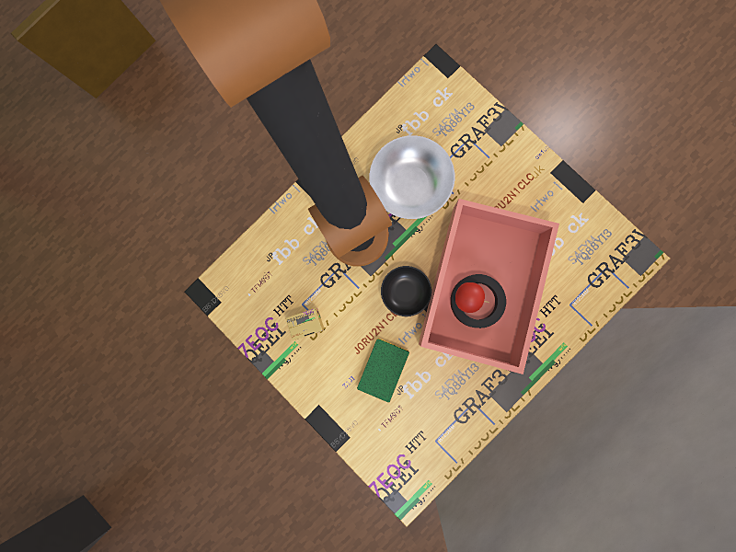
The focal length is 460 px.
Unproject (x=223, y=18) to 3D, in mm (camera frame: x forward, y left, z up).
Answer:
(366, 114, 203)

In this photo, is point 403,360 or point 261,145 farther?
point 261,145

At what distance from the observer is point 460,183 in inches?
39.17

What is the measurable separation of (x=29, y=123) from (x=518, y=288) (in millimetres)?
1890

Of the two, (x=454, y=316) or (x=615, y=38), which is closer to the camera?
(x=454, y=316)

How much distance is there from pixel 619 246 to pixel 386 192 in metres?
0.498

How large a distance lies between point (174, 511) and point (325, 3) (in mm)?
1926

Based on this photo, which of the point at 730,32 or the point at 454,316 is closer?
the point at 454,316

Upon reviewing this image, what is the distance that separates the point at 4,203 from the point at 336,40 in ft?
4.560

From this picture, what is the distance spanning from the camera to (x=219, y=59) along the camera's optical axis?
37.7 centimetres

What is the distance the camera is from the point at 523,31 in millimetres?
1708

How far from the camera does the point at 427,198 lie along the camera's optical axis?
99.0cm

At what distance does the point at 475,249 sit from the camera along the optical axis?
38.54 inches

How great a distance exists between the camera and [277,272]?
99.8 cm

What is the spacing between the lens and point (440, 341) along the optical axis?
967 mm

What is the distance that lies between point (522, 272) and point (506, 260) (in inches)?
1.60

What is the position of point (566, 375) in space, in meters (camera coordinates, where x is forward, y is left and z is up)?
(1.325, -0.565, -0.285)

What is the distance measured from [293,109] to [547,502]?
0.867m

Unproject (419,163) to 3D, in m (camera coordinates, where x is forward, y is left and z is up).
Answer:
(0.997, -0.110, 0.242)

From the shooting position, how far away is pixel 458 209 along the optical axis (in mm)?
915

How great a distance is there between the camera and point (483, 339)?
3.160ft
